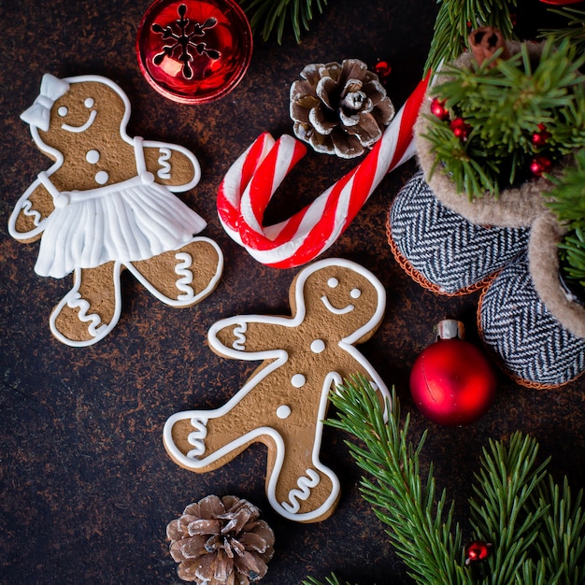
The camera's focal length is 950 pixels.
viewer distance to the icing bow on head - 444 mm
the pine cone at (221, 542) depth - 417 mm
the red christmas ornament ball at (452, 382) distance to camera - 402 mm
